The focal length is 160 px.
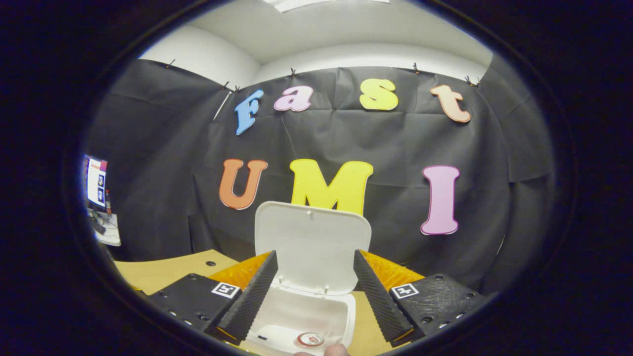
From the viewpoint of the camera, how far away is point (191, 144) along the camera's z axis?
81.1 centimetres

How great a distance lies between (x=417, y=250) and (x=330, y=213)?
1.603 feet

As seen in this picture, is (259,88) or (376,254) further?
(259,88)

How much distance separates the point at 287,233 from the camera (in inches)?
9.80

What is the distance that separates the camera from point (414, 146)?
0.54 meters

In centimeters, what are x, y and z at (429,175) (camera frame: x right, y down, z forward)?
(42.0, -3.7, 49.2)

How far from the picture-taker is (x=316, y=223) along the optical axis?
241 mm

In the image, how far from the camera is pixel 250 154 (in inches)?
31.14

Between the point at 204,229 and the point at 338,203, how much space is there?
0.89 m

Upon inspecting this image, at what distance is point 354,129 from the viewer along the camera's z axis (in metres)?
0.64

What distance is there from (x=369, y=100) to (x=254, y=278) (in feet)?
2.69

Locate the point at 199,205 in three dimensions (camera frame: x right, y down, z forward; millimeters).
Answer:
(-808, 166, 831)

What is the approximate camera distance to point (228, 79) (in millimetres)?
1011

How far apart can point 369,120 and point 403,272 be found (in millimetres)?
684

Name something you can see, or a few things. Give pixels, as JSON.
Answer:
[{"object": "can", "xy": [310, 339]}]

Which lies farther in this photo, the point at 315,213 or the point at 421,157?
the point at 421,157

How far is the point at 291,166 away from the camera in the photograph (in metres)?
0.70

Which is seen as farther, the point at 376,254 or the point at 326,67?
the point at 326,67
